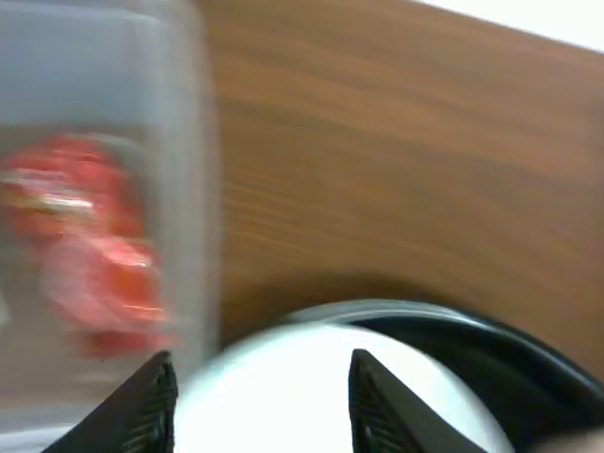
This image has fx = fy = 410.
**Question:** what depth is the spot at <195, 222> at
Give it in m.
**Answer:** 0.245

**Question:** what depth is the spot at <44, 388> at
Give it in m.
**Answer:** 0.193

**Question:** what depth is the spot at <222, 191> at
Give it in m.
**Answer:** 0.257

